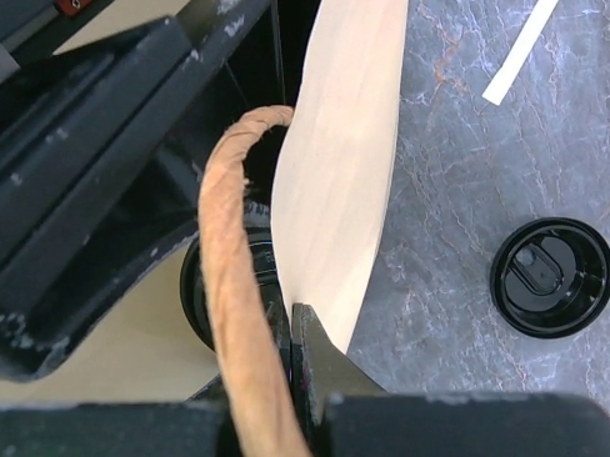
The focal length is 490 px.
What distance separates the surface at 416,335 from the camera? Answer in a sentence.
The camera is separated from the surface at 416,335 by 37.7 cm.

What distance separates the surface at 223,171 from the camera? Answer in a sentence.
The camera is separated from the surface at 223,171 by 9.4 cm.

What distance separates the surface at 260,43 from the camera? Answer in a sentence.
The camera is separated from the surface at 260,43 by 10.6 cm.

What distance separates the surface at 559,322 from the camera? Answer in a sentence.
The camera is separated from the surface at 559,322 by 36.0 cm.

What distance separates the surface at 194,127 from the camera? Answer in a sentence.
The camera is separated from the surface at 194,127 by 9.4 cm.

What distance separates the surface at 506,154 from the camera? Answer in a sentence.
The camera is separated from the surface at 506,154 by 36.8 cm.

